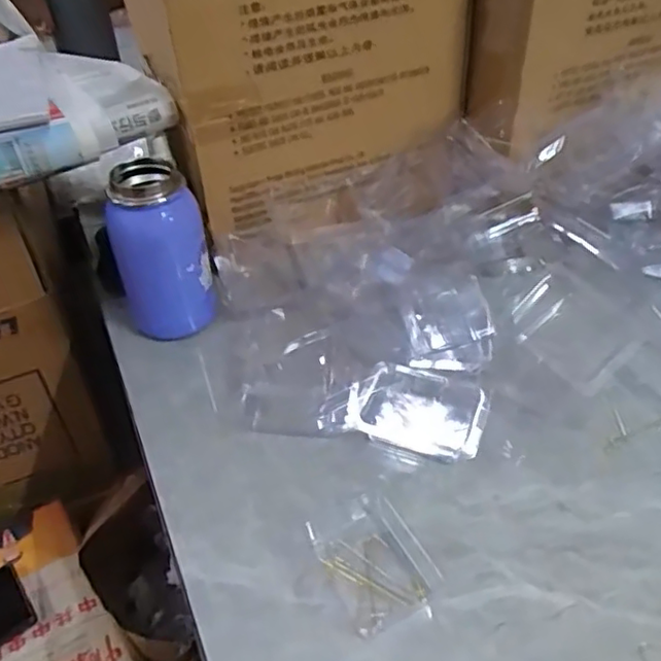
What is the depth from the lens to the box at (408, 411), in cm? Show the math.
Edge pixels: (349, 392), (483, 429)
Real size parallel to the image plane: about 10.3 cm
Size in pixels = sqrt((483 - 349)^2 + (429 - 392)^2) = 139 px
Focal length: about 640 px
Depth = focal length * real size / size in pixels = 640 * 10.3 / 139 = 47.4 cm
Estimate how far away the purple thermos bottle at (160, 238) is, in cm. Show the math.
Edge pixels: (137, 158), (182, 338)
Real size parallel to the image plane: about 15.1 cm
Size in pixels = sqrt((182 - 137)^2 + (338 - 158)^2) = 186 px
Depth = focal length * real size / size in pixels = 640 * 15.1 / 186 = 52.0 cm
